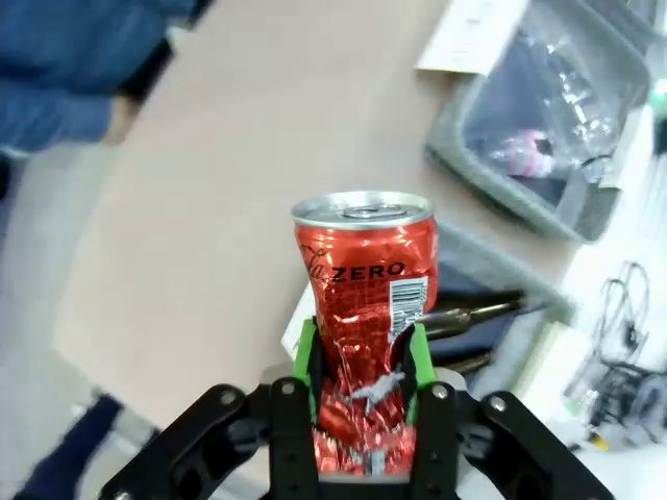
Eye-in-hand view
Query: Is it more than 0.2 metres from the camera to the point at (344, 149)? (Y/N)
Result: Y
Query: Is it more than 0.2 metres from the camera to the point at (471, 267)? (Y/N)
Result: Y
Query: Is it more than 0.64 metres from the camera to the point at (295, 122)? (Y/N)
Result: N
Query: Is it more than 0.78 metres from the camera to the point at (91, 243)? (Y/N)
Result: N
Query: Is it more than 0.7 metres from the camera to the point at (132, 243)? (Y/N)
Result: N
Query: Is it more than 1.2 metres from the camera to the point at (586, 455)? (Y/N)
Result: N
